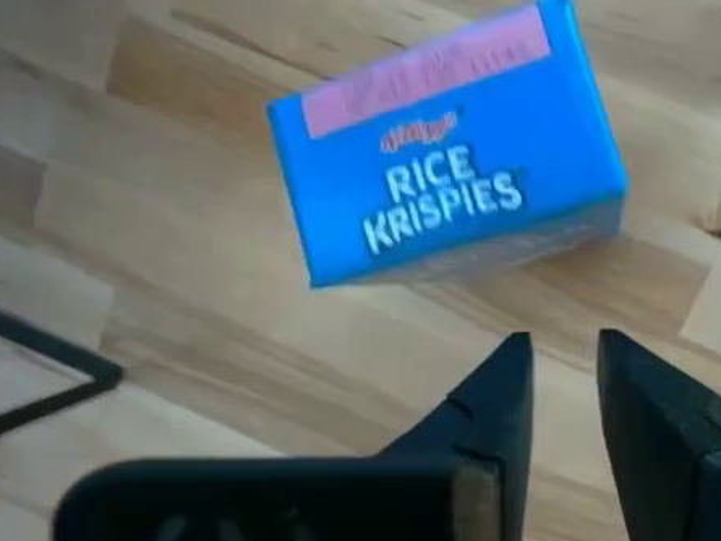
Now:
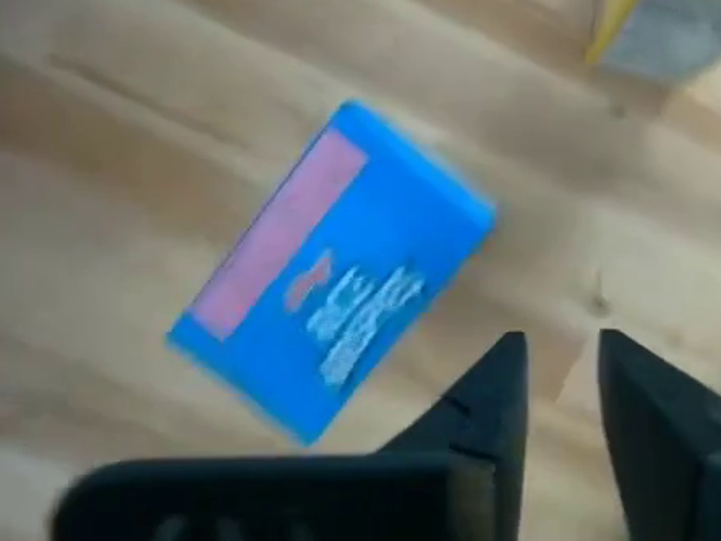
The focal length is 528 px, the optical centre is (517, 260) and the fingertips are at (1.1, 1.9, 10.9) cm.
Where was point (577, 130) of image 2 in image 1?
[694, 38]
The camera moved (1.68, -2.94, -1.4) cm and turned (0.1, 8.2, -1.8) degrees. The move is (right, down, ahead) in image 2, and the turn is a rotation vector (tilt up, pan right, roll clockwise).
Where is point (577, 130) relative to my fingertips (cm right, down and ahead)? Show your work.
In image 1: (694, 38)
Lens distortion: small
Without the rotation = (694, 38) rotated by (-0.1, -8.2, 1.8) degrees = (620, 52)
Disparity in y = 52 - 130 = -78 px
Pixels from centre = 52 - 260 = -208 px
Depth = (focal length · move down - pixels from centre · move ahead) / disparity = (528 · (-2.94) - (-208) · (-1.4)) / (-78) = (-1552.32 - 291.2) / (-78) = -1843.52 / (-78) = 23.6 cm
Right of the camera = (x - centre x) · depth / focal length = (577 - 517) · 23.6 / 528 = 2.7 cm
Down from the camera = (y - centre y) · depth / focal length = (130 - 260) · 23.6 / 528 = -5.8 cm
Offset = (right, down, depth) - fingertips = (2.7, -5.8, 23.6) - (1.1, 1.9, 10.9) = (1.6, -7.7, 12.7) cm
Would closing now pinch that exact spot? no
